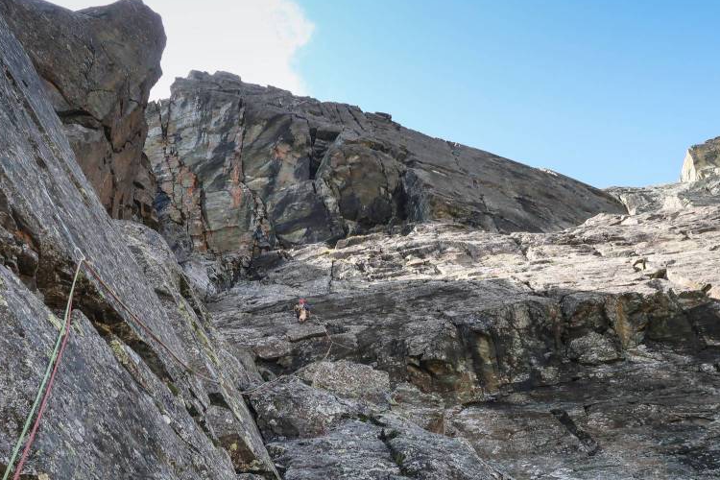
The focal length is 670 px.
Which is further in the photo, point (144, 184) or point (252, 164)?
point (252, 164)

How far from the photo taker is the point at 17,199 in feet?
29.9

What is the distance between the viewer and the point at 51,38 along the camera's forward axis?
1177 inches

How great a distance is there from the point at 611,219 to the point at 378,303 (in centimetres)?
1969

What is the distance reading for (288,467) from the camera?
12916mm

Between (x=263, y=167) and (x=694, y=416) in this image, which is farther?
(x=263, y=167)

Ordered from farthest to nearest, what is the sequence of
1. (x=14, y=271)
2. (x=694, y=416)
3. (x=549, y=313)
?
1. (x=549, y=313)
2. (x=694, y=416)
3. (x=14, y=271)

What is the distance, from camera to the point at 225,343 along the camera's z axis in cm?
1924

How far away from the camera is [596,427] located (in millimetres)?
22542

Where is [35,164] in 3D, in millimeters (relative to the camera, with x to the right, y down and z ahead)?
(-5469, -1272, 10981)

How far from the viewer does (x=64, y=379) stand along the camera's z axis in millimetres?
7044

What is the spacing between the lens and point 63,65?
30414 mm

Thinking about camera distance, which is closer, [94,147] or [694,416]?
[694,416]

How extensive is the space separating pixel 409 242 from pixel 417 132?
34360mm

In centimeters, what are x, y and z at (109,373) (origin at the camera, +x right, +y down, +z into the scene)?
(-316, 169, 819)

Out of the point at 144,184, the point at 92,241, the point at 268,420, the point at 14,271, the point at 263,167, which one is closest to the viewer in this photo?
the point at 14,271

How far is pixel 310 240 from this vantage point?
5331 cm

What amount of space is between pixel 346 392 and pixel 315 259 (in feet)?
81.4

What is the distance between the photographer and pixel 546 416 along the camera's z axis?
23552 millimetres

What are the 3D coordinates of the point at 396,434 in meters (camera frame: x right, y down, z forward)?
(0.79, 4.19, 14.30)

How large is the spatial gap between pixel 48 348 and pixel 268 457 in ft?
21.2

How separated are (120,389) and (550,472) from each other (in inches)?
627

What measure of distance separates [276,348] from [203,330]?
1053 cm
